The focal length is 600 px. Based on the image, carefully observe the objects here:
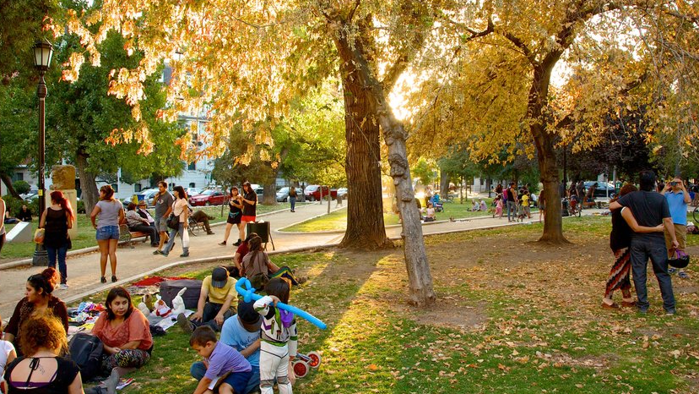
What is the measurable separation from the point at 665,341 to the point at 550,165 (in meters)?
8.55

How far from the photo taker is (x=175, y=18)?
418 inches

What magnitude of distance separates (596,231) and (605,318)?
487 inches

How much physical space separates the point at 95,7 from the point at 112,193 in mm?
14577

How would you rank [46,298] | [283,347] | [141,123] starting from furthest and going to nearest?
[141,123] > [46,298] > [283,347]

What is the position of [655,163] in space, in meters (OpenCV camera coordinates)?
(17.20, -1.87, 33.24)

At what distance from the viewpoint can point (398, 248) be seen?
15031mm

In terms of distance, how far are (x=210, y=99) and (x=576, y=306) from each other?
7667 millimetres

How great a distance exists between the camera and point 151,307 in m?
8.79

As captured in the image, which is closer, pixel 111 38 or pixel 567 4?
pixel 567 4

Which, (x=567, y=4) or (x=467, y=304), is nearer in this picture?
(x=467, y=304)

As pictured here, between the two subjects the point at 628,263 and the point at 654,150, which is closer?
the point at 628,263

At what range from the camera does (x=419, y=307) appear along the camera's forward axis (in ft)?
28.4

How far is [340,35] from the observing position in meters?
9.61

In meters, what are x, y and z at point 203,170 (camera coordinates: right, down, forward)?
(-16.23, -2.96, 66.98)

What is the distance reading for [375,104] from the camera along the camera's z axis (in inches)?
359

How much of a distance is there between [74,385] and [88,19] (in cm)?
794

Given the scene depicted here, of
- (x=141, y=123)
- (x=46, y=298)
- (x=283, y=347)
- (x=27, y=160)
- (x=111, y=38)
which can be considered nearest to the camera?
(x=283, y=347)

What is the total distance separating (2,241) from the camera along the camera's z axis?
9779 mm

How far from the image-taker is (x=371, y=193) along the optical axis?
1448 centimetres

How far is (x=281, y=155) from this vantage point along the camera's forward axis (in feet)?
133

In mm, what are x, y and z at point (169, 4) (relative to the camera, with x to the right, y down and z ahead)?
(-3085, -3293, 10305)

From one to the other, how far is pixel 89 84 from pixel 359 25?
1869cm
